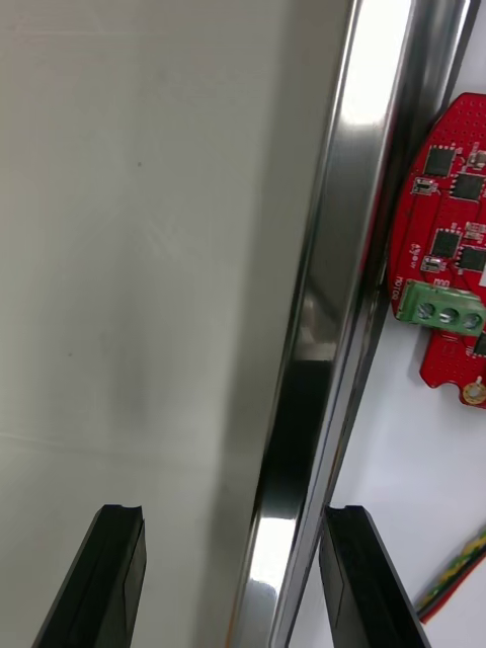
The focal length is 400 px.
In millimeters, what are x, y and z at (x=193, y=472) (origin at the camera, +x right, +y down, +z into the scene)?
(-13, 48, 129)

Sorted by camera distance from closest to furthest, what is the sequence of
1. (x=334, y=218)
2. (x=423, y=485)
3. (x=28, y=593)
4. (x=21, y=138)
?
(x=334, y=218)
(x=21, y=138)
(x=423, y=485)
(x=28, y=593)

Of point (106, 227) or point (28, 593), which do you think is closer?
point (106, 227)

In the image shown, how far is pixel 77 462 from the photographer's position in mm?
130

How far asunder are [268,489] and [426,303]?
5.9 cm

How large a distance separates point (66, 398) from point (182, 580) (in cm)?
8.0

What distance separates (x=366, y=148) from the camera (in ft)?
0.239

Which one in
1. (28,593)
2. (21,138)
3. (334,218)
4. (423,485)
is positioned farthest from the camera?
(28,593)

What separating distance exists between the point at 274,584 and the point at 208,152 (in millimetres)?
110

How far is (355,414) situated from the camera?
0.117 metres

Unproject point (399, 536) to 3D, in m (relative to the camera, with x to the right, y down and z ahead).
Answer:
(0.054, 0.069, 0.129)

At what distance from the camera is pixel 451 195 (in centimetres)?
9.4

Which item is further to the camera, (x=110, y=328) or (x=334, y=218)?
(x=110, y=328)

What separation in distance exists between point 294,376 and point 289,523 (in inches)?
1.46

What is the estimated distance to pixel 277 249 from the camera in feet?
0.351

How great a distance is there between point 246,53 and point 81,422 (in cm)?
11.3

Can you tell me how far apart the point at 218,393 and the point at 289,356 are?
0.138 ft

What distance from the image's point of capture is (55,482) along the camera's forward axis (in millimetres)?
133

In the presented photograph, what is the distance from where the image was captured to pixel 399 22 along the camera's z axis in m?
0.067

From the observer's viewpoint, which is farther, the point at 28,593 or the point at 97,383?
the point at 28,593

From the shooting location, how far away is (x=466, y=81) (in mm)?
90

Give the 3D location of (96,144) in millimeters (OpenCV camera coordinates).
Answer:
(-35, -46, 102)

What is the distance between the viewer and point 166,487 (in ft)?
0.431
